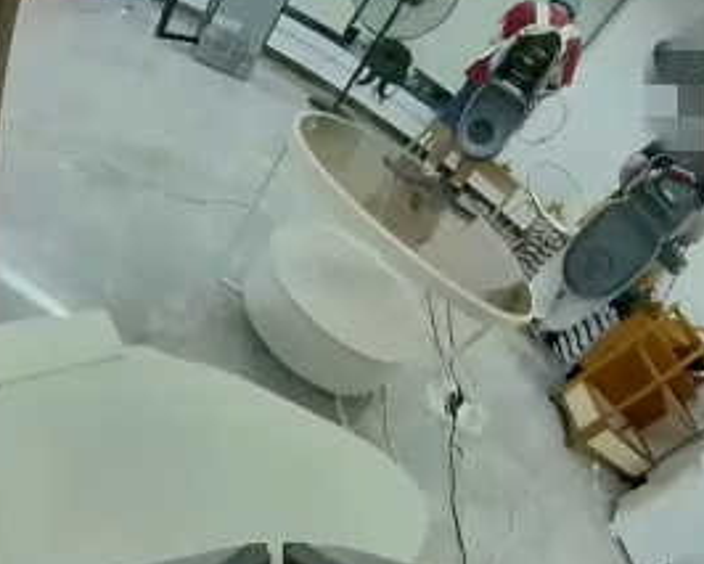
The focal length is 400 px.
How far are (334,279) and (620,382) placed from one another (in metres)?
1.592

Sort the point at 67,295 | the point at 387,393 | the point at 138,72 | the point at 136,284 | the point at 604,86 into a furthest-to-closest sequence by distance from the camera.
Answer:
the point at 604,86 > the point at 138,72 > the point at 387,393 > the point at 136,284 > the point at 67,295

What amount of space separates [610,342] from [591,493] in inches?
26.81

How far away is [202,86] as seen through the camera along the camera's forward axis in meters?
2.009

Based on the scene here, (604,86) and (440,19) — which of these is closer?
(440,19)

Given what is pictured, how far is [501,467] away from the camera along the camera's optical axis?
116.7cm

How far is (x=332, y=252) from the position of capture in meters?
0.999

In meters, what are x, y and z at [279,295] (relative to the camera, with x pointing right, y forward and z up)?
(-0.145, 0.795, -0.025)

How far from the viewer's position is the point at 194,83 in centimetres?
197.9

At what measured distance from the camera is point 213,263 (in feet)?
3.333

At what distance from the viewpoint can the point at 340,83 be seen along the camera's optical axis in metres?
3.676

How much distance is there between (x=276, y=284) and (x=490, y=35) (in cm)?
365.2

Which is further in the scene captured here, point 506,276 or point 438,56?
point 438,56

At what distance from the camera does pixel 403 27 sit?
2.850 m

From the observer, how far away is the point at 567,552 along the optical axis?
1.089 metres

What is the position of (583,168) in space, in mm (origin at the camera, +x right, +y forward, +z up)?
(2183, 3643, 1098)

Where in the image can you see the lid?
(168, 467)

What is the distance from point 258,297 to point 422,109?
3401 mm
